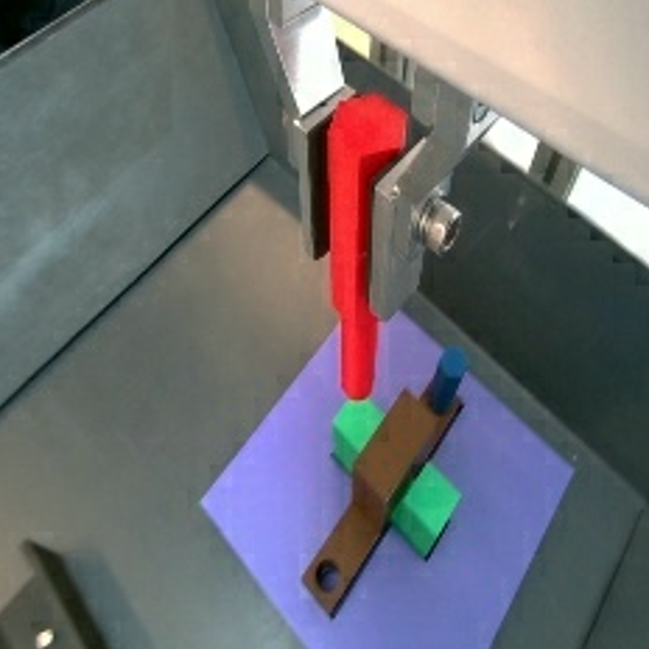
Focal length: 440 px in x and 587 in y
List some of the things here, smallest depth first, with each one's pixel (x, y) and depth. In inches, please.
- brown bracket: [409, 434]; 12.1 in
- green block: [429, 502]; 12.4 in
- blue peg: [451, 367]; 13.5 in

